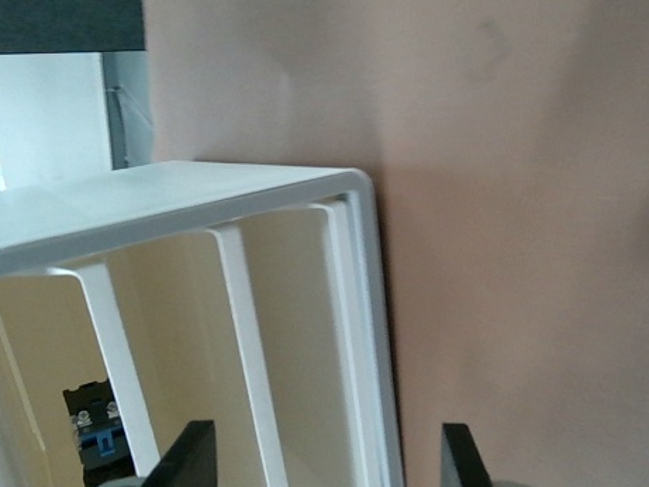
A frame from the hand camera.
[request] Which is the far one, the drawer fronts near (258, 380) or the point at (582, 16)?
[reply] the drawer fronts near (258, 380)
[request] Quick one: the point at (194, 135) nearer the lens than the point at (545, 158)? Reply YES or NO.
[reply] NO
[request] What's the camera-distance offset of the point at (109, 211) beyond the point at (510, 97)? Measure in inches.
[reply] around 2.4 inches
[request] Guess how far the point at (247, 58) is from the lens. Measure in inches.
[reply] around 17.3 inches
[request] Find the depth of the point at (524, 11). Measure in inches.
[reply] around 8.5 inches
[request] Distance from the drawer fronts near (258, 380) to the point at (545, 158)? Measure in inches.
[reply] around 7.6 inches
